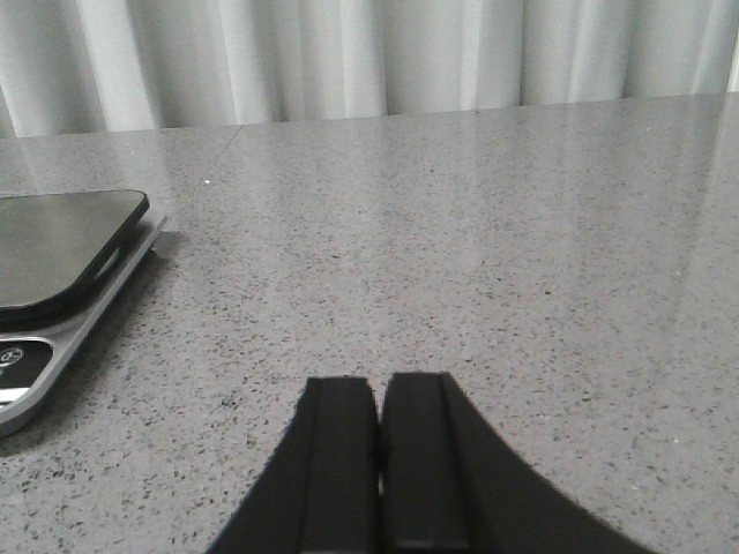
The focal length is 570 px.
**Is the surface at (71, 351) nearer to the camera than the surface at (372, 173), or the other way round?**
The surface at (71, 351).

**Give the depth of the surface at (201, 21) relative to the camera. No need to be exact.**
Approx. 26 inches.

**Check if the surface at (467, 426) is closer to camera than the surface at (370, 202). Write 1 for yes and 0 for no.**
1

